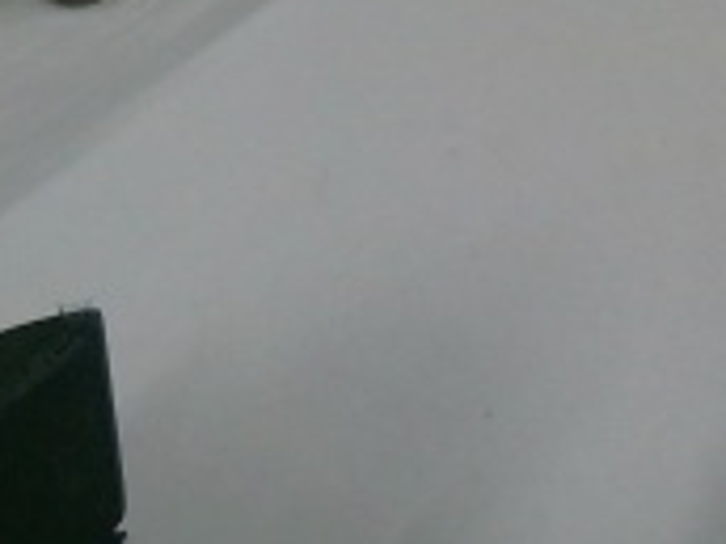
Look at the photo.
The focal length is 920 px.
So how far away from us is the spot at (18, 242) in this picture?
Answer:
roughly 17.7 centimeters
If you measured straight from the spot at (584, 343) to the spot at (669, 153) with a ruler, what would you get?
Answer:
roughly 5.3 centimeters
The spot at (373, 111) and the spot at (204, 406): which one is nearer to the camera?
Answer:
the spot at (204, 406)
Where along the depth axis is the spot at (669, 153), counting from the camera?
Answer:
roughly 18.7 centimeters
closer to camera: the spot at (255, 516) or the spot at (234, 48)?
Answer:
the spot at (255, 516)
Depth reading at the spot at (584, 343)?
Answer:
roughly 15.8 centimeters
